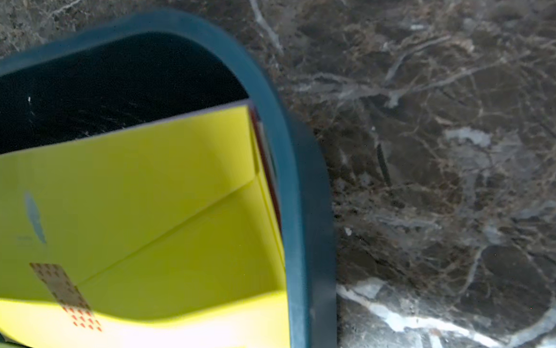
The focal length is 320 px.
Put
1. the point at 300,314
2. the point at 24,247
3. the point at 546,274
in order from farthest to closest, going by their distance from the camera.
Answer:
the point at 24,247 → the point at 546,274 → the point at 300,314

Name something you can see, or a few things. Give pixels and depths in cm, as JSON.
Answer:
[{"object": "yellow envelope", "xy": [125, 202], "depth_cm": 12.0}]

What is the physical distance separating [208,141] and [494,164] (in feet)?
0.334

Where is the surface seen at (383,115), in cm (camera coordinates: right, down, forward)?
(4.4, -2.2, 13.2)

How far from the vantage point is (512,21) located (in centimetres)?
11.3

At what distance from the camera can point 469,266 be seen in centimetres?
11.5

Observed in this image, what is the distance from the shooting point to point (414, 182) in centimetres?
12.6

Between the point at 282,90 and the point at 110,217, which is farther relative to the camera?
the point at 282,90

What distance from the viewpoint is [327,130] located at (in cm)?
14.2

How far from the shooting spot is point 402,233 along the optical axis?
127 millimetres

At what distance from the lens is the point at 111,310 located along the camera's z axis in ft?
0.451

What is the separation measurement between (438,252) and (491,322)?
1.21 inches

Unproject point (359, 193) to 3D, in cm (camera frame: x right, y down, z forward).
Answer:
(3.5, 0.8, 13.5)

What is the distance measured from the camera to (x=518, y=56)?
112 mm

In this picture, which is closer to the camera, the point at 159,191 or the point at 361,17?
the point at 159,191

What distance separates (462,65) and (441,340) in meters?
0.100

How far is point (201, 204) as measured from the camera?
0.350ft

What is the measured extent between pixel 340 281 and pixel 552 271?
0.258ft
